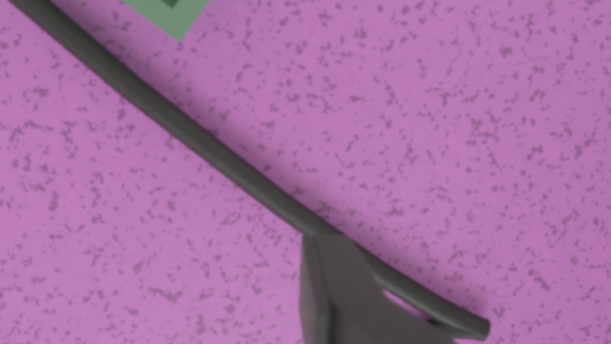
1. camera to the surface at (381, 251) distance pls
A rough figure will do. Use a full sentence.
The surface at (381, 251) sits 7 inches from the camera.
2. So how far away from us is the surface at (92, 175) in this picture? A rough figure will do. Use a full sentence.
The picture puts the surface at (92, 175) at a depth of 7 inches.
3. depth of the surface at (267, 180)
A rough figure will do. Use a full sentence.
The camera sees the surface at (267, 180) at a depth of 7 inches.
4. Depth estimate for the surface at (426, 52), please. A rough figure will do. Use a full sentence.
Measured from the camera, the surface at (426, 52) is 7 inches away.
